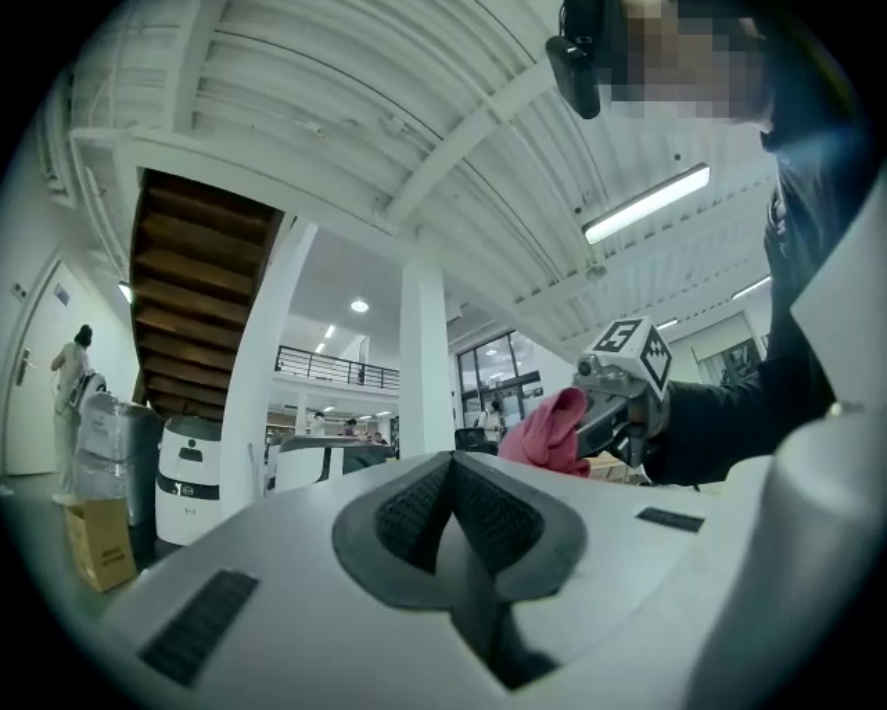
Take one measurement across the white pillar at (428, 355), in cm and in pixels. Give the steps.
Actual size ≈ 30.2 cm
Opposite edges: (399, 357), (446, 354)
Size in pixels = √((446 − 399)² + (357 − 354)²) = 47 px
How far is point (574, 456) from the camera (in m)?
0.158
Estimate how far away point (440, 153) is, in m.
1.001
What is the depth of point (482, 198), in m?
1.432
